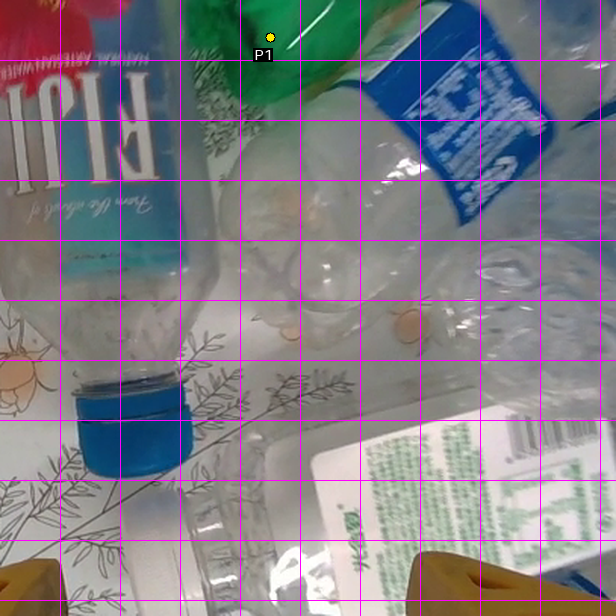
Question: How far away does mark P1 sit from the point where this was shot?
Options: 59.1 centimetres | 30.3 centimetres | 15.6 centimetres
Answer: 15.6 centimetres

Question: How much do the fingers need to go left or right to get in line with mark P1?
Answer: right 0.9 centimetres

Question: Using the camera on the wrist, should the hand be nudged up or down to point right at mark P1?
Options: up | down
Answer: up

